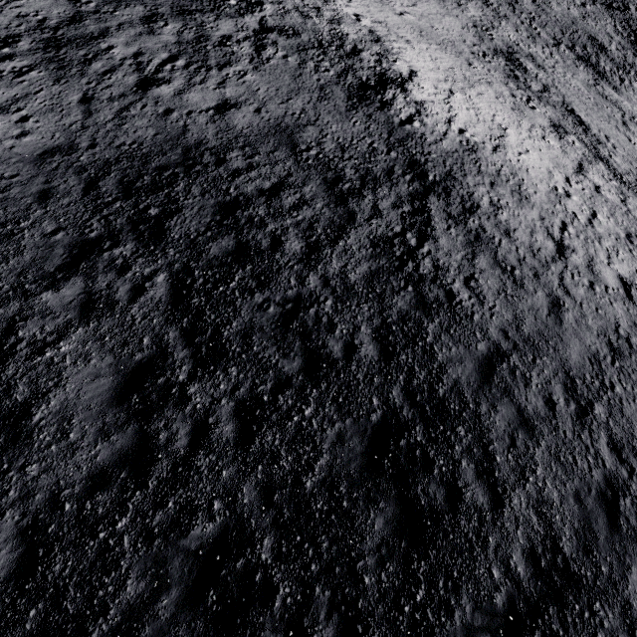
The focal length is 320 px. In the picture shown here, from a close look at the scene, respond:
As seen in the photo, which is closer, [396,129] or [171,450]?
[171,450]

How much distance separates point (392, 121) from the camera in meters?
15.5

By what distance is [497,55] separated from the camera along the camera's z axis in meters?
30.7

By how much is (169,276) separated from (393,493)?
25.8 ft

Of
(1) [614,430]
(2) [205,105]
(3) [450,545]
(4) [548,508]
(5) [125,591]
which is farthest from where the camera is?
(2) [205,105]

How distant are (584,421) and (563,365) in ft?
5.58

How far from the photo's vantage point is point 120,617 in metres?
5.41

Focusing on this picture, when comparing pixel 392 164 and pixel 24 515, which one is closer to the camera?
pixel 24 515

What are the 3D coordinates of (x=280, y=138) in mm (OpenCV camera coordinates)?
(-1520, -7126, 12633)

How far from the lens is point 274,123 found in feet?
42.7

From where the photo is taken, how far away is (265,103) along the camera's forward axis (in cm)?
1359

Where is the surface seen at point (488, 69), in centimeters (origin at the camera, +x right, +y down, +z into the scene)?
(1440, -2116, 2703)

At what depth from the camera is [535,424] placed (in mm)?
8484

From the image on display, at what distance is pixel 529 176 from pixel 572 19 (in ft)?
160

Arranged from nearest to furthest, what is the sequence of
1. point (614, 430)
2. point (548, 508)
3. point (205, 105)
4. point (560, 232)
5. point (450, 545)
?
point (450, 545) → point (548, 508) → point (614, 430) → point (205, 105) → point (560, 232)

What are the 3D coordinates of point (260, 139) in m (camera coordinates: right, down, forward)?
(-2.26, -6.93, 12.35)

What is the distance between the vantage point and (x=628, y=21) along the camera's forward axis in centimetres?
4816

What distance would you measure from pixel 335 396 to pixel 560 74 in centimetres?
4519

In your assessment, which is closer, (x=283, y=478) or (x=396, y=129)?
(x=283, y=478)

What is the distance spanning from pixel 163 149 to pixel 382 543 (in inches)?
521

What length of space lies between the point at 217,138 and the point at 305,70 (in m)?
7.69

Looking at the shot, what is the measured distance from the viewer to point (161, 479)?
6492mm

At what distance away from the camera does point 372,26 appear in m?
23.2
